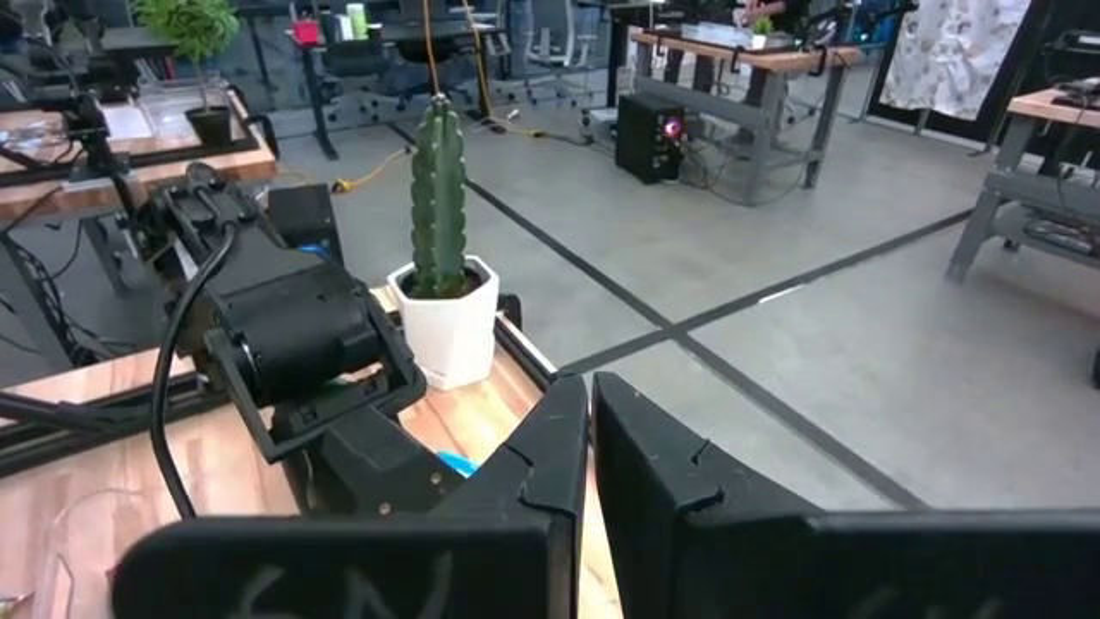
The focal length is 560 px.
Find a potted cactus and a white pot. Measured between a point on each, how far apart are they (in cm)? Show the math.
Potted cactus: pixel (444, 286), depth: about 71.4 cm
White pot: pixel (449, 325), depth: about 70.2 cm
Offset in the image plane: about 5.0 cm
Depth offset = 71.4 - 70.2 = 1.2 cm
Straight-line distance = sqrt(offset in the image plane^2 + depth offset^2) = sqrt(5.0^2 + 1.2^2) = 5.1 cm
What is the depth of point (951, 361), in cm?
215.6
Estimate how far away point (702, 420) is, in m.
1.892
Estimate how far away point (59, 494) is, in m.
0.612
